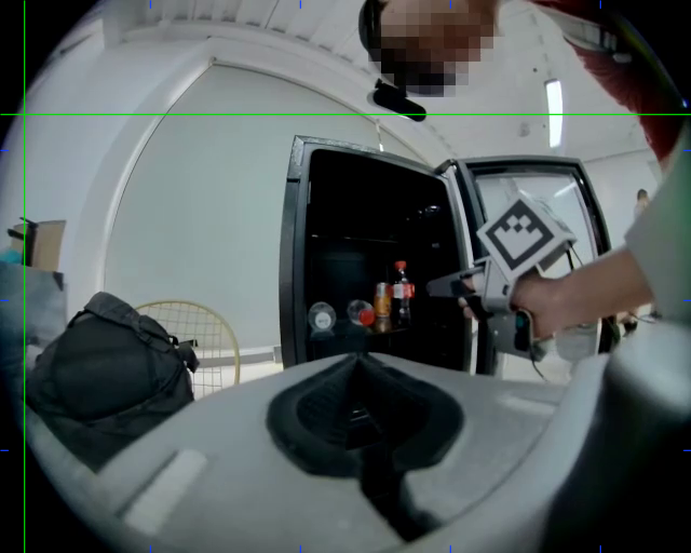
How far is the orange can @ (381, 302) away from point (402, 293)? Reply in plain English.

Measured in 3D, the distance from the orange can @ (381, 302) to point (402, 293) is 14.7 cm.

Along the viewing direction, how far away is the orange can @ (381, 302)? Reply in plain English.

Judging by eye, the orange can @ (381, 302) is 50.6 cm from the camera.

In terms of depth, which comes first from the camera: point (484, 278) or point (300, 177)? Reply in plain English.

Checking point (484, 278) against point (300, 177), the one with less depth is point (484, 278).

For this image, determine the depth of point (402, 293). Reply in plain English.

The range from the camera to point (402, 293) is 36.9 cm.

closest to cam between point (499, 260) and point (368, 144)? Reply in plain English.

In this photo, of point (499, 260) and point (368, 144), the one closer to the camera is point (499, 260).

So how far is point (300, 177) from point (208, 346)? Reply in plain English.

In the real scene, point (300, 177) and point (208, 346) are separated by 76.8 cm, point to point.

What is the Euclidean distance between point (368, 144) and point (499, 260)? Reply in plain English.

Measured point to point, point (368, 144) and point (499, 260) are 171.2 cm apart.

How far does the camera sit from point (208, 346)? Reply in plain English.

The depth of point (208, 346) is 52.6 cm.

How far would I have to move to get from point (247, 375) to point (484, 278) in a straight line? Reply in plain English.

Straight-line distance, point (247, 375) to point (484, 278): 82.6 cm.

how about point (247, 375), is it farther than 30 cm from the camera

yes

